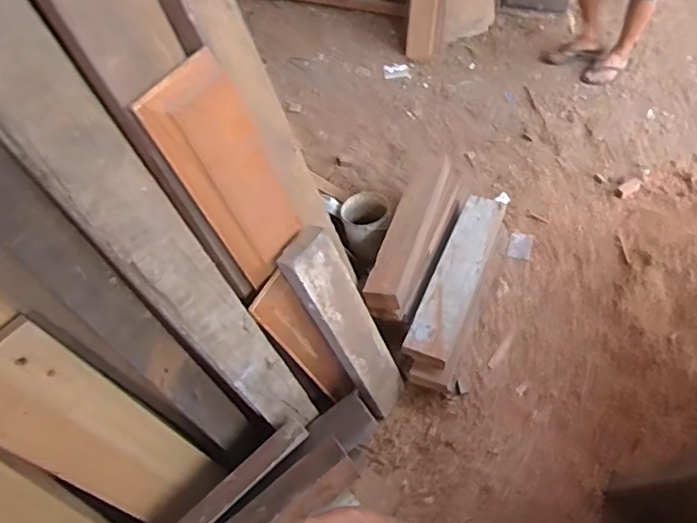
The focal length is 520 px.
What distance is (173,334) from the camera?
3.696 feet

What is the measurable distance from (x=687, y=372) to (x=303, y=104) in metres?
2.161

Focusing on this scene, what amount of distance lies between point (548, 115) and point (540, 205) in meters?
0.579

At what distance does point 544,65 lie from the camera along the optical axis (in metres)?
2.445

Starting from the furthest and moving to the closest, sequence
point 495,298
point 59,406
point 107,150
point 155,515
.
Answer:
point 495,298
point 155,515
point 59,406
point 107,150

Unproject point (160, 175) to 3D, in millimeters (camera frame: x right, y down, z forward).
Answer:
(-324, -149, 937)

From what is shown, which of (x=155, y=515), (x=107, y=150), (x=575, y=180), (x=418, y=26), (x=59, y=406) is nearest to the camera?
(x=107, y=150)

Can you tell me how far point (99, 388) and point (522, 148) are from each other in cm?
185.0

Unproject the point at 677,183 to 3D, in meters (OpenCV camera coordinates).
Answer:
(1.299, -0.308, 1.934)

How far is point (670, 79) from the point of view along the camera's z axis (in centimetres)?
230.9

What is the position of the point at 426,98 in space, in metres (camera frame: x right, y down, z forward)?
(0.391, -0.800, 2.530)

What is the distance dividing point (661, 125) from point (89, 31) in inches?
89.19

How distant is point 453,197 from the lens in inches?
71.83

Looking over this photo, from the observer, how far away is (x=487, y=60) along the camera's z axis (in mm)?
2563

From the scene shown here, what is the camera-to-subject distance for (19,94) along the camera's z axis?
0.696 meters

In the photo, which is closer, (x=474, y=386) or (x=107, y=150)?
(x=107, y=150)

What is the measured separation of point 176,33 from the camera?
34.91 inches

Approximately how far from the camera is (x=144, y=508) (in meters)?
1.220

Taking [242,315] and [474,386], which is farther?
[474,386]

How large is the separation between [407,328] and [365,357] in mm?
240

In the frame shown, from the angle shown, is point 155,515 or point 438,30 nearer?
point 155,515

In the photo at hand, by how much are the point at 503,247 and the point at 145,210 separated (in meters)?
1.338

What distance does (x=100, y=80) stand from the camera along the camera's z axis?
79.9 centimetres
